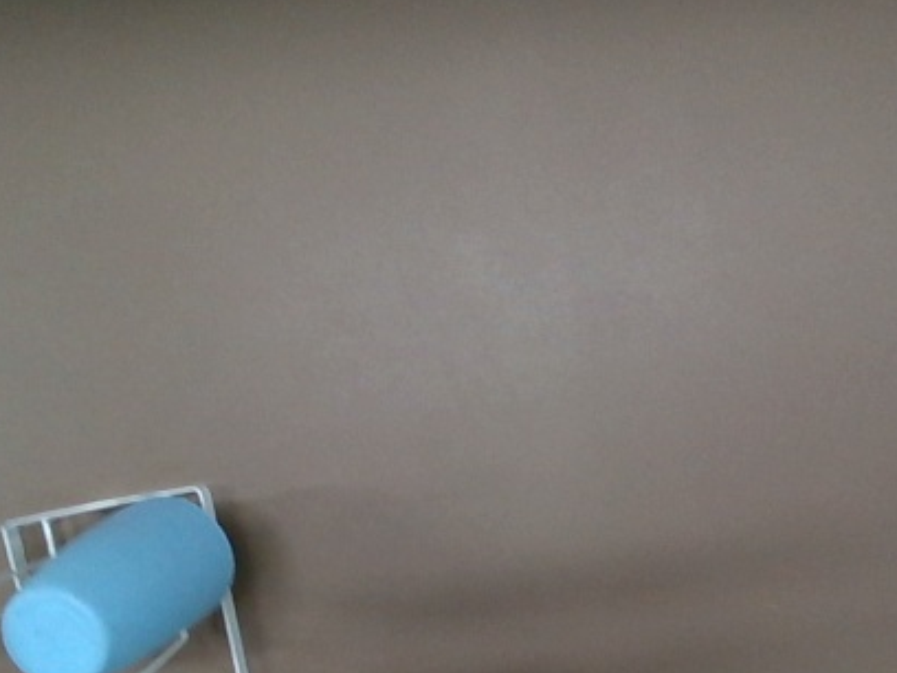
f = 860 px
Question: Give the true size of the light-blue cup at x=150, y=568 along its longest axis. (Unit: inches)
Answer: 5.4 inches

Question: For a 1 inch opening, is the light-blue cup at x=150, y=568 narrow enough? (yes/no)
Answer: No

